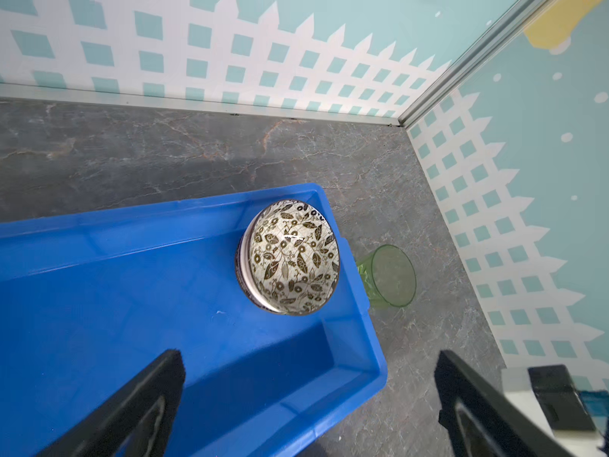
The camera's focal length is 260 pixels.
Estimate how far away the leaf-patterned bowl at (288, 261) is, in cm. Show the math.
Actual size ≈ 12.0 cm
Opposite edges: (236, 257), (339, 257)
Size in pixels = 339 - 236 = 103 px
Depth = focal length × actual size / size in pixels = 260 × 12.0 / 103 = 30.3 cm
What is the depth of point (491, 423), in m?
0.07
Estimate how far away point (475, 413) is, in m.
0.07
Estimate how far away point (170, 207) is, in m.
0.25
